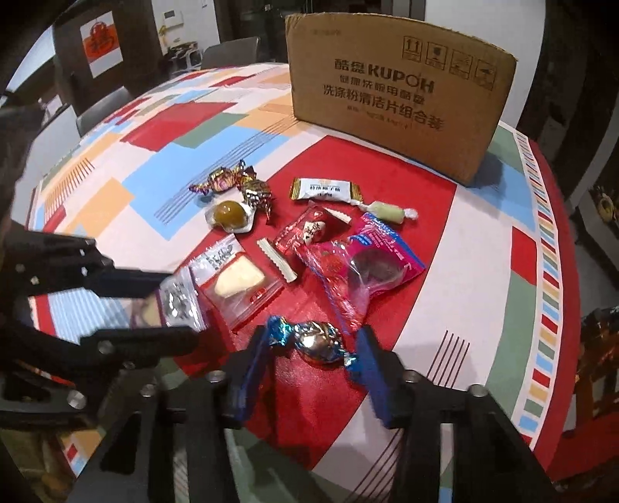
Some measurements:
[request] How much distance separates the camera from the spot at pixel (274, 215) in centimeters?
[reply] 18.4 centimeters
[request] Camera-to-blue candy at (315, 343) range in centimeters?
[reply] 11.9 centimeters
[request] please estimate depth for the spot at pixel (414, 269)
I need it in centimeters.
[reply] 14.6 centimeters
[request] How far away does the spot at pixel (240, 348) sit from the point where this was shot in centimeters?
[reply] 13.1 centimeters
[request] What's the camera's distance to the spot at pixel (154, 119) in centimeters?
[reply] 37.0 centimeters
